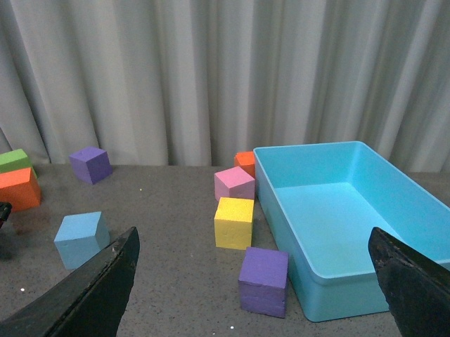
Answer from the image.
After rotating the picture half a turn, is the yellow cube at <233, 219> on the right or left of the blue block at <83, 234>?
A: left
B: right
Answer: A
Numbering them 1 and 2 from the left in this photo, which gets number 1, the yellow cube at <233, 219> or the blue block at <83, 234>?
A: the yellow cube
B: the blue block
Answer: B
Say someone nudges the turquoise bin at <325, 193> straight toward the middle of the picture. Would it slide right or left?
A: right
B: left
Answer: B
